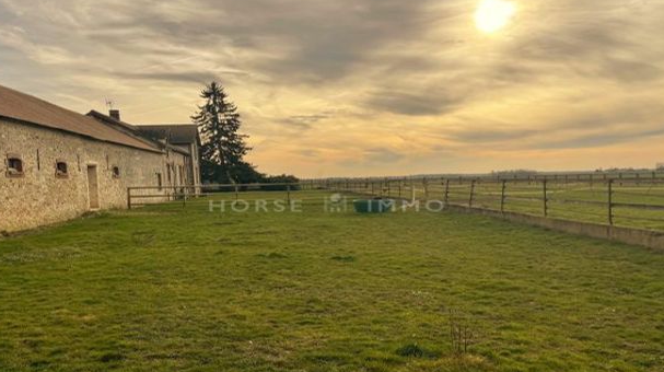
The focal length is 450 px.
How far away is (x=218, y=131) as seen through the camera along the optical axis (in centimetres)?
6762

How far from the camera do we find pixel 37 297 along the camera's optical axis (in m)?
7.62

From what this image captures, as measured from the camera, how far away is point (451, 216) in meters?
21.0

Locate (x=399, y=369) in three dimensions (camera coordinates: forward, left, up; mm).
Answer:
(4596, -695, -1884)

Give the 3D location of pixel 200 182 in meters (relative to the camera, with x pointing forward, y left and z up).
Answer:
(60.45, 17.59, 0.47)

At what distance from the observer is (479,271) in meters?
9.19

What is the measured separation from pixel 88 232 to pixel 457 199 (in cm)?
2613

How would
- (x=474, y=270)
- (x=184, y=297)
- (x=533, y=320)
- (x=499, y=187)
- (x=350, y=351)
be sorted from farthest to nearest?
(x=499, y=187), (x=474, y=270), (x=184, y=297), (x=533, y=320), (x=350, y=351)

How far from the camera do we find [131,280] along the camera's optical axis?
344 inches

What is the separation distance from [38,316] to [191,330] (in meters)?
2.57

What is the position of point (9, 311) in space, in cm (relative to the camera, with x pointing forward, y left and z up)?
(684, 497, -193)

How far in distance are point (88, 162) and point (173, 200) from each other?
44.7ft

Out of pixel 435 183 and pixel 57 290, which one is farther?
pixel 435 183

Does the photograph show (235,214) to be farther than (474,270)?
Yes

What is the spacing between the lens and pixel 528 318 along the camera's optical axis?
6.23 metres

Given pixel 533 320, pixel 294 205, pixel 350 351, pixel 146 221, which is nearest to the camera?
pixel 350 351

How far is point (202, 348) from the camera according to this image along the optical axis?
525 cm

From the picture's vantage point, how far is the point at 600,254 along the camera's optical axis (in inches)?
423

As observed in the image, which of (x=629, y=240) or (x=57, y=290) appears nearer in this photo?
(x=57, y=290)

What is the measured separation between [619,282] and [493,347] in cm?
443

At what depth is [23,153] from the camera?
1687 centimetres

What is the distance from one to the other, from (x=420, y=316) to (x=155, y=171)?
33589mm

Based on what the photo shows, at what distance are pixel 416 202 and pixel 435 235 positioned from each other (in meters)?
12.4
